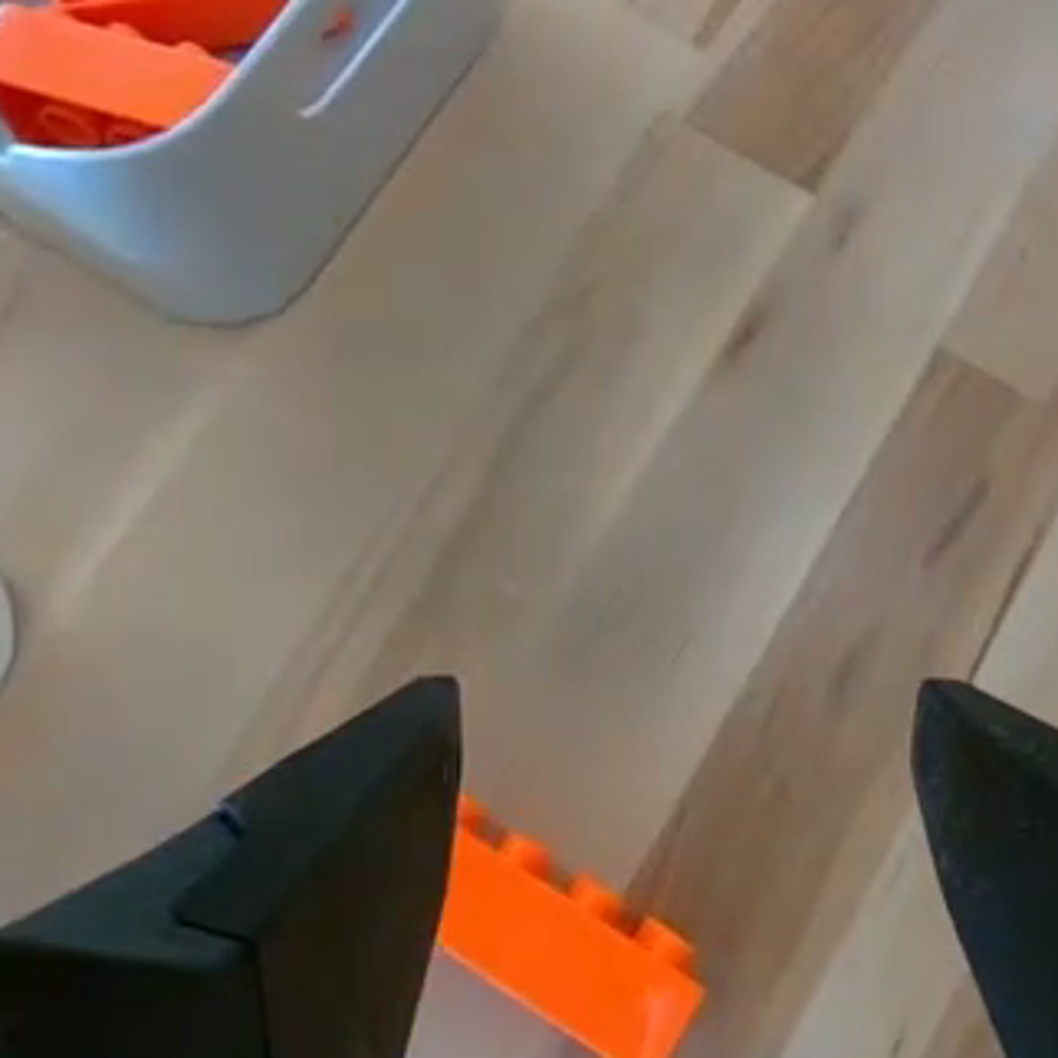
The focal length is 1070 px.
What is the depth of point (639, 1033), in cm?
18.8
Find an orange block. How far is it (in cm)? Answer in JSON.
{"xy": [566, 947], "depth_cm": 19.1}
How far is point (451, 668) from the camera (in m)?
0.23
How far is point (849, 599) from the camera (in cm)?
24.0
